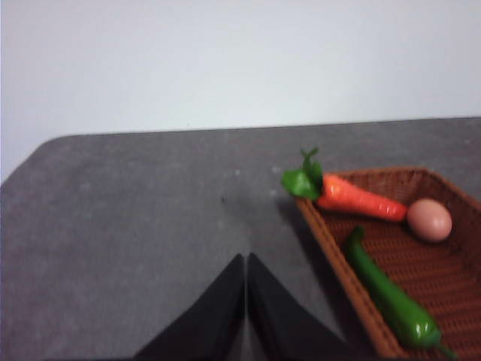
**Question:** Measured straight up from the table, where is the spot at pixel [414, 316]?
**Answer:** approximately 44 mm

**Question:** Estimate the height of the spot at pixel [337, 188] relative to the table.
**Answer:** approximately 70 mm

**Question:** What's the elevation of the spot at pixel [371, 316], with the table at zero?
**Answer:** approximately 64 mm

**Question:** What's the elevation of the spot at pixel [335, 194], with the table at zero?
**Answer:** approximately 65 mm

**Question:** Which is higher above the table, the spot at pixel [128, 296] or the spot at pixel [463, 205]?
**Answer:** the spot at pixel [463, 205]

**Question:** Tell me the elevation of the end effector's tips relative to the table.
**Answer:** approximately 187 mm

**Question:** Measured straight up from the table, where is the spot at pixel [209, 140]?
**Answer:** approximately 0 mm

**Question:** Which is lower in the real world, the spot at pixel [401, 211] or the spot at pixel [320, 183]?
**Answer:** the spot at pixel [401, 211]

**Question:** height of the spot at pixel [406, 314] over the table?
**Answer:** approximately 43 mm

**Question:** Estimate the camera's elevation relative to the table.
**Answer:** approximately 275 mm

